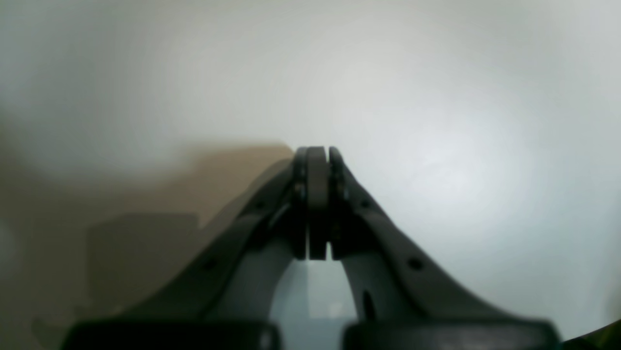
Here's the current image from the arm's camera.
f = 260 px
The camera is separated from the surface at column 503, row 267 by 0.143 m.
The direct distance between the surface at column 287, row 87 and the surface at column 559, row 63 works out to 0.146 m.
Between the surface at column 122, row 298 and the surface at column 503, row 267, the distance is 0.197 m.
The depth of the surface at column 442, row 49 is 0.130 m.
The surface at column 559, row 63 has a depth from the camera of 0.139 m.
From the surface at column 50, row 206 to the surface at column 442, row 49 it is 0.200 m.
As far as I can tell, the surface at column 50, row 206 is 0.118 m from the camera.
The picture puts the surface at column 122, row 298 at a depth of 0.126 m.
